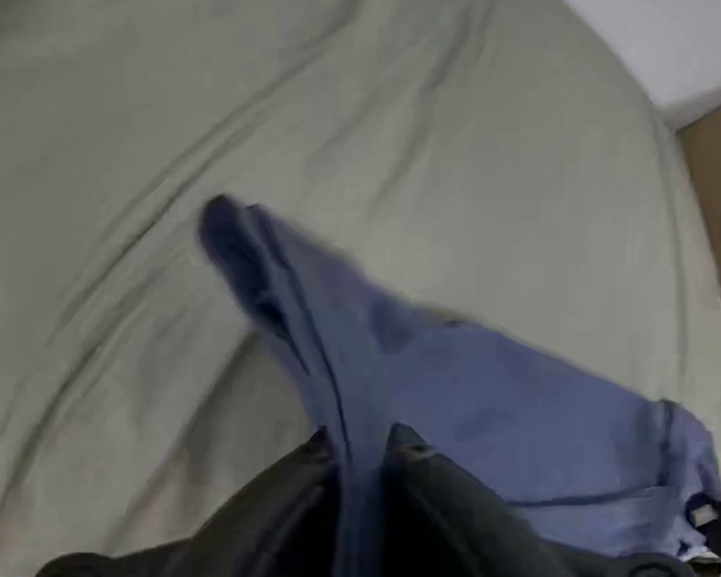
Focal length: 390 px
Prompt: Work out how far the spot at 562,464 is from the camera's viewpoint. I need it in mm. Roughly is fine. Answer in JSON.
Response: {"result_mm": 248}

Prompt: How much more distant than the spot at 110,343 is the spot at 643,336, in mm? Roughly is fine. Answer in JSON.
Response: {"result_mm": 223}

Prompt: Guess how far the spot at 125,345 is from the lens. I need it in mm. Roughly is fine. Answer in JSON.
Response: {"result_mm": 148}

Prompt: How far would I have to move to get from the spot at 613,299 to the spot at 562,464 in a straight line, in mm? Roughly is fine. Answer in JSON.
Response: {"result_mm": 191}

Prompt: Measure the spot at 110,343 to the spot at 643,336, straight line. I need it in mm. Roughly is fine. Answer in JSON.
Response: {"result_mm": 484}

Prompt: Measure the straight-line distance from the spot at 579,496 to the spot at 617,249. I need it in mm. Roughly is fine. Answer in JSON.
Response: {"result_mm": 279}

